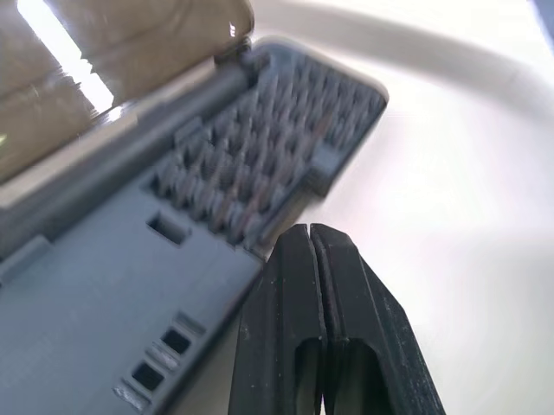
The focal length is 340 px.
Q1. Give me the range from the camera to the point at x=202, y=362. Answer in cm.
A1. 9.6 centimeters

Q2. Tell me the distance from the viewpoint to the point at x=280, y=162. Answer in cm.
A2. 14.3 centimeters

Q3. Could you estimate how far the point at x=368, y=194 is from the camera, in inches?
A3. 6.4 inches

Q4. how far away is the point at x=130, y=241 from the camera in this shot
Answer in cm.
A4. 11.2 centimeters

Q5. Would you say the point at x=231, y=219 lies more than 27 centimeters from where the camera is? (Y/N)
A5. N

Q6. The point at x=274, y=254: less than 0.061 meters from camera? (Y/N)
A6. N

